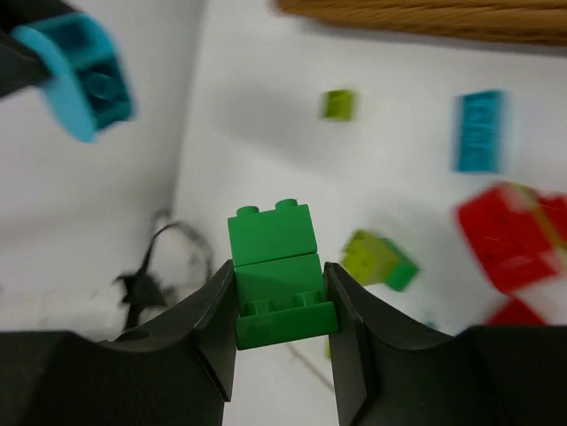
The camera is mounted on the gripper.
Of the spot at <421, 399> and the spot at <266, 303>, nearest the camera position is the spot at <421, 399>.
The Euclidean distance from the spot at <438, 324> to the spot at <541, 177> measures 149 millimetres.
Seen from the camera, the spot at <175, 209> lies further off than the spot at <438, 324> by about 465 millimetres.
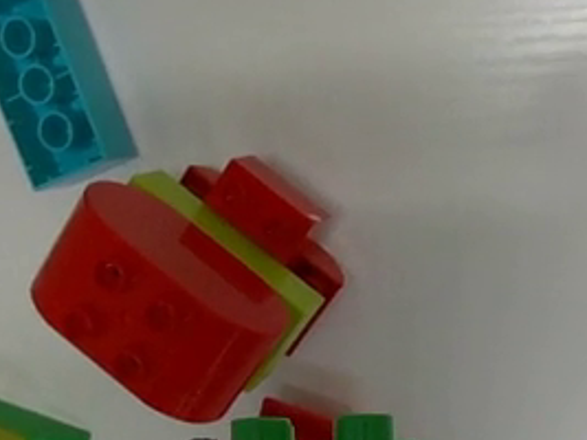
The Euclidean distance from the spot at <513, 430> to the spot at <449, 139> measures 98 millimetres.
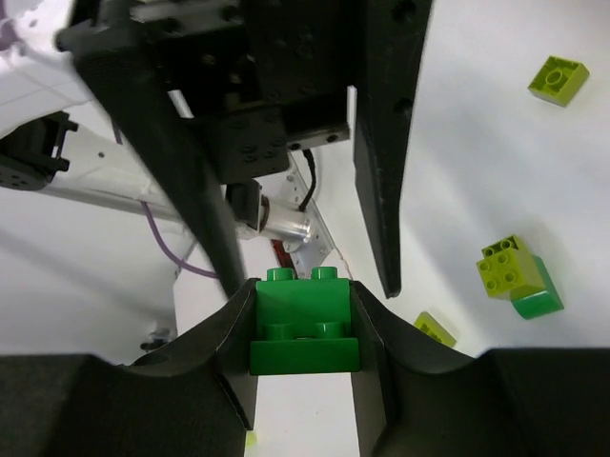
The Euclidean distance from the spot at <520, 139> to the spot at <121, 225> measures 967 millimetres.
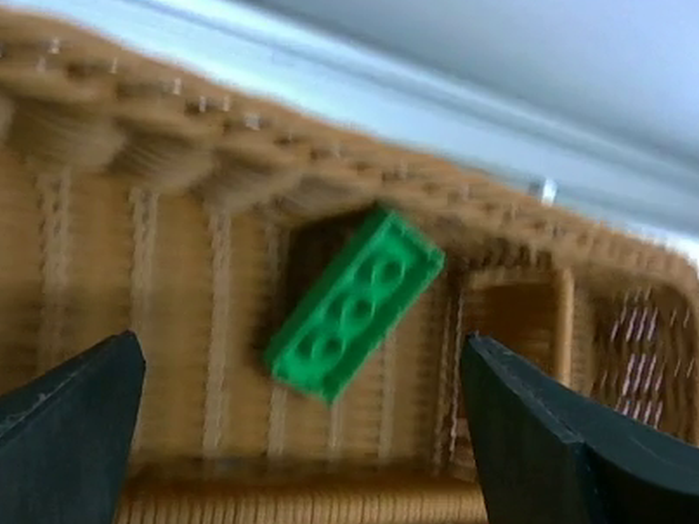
The Euclidean distance from the spot at <377, 222> to the spot at <309, 361> measures 50 millimetres.
